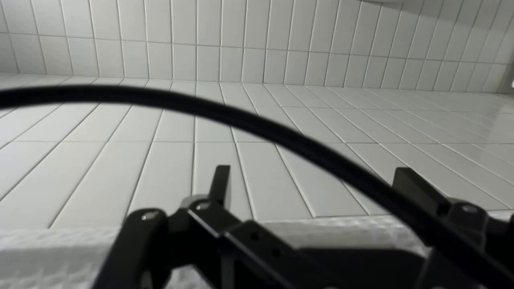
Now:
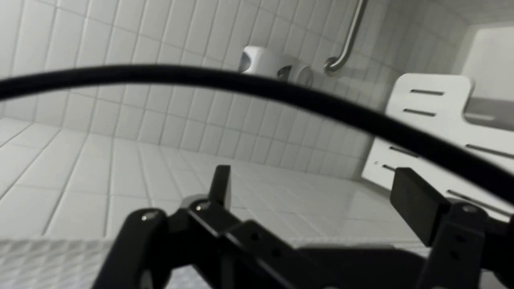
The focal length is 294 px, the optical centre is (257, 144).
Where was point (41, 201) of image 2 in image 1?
[180, 155]
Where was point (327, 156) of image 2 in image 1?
[460, 68]
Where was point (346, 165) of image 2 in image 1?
[488, 75]
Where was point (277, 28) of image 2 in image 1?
out of view
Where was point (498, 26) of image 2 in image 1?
out of view
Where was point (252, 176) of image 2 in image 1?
[370, 104]
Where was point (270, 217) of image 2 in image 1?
[407, 152]
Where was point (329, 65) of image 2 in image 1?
out of view
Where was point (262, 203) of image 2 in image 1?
[391, 135]
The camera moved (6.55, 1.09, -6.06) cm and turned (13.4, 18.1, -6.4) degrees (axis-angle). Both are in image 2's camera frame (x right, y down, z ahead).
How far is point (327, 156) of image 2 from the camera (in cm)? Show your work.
In image 1: (460, 68)
Lens distortion: small
Corrected for the turn = (460, 68) rotated by (-13.4, -18.1, 6.4) degrees = (344, 159)
Shift in x = 344 - 327 = 17 px
Pixels from centre = 344 - 257 = 87 px
Depth = (focal length · move right - pixels from centre · move ahead) / shift = (294 · 6.55 - 87 · (-6.06)) / 17 = (1925.7 - (-527.22)) / 17 = 2452.92 / 17 = 144.3 cm
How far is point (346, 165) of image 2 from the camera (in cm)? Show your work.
In image 1: (488, 75)
Lens distortion: small
Corrected for the turn = (488, 75) rotated by (-13.4, -18.1, 6.4) degrees = (363, 168)
Shift in x = 363 - 346 = 17 px
Pixels from centre = 363 - 257 = 106 px
Depth = (focal length · move right - pixels from centre · move ahead) / shift = (294 · 6.55 - 106 · (-6.06)) / 17 = (1925.7 - (-642.36)) / 17 = 2568.06 / 17 = 151.1 cm
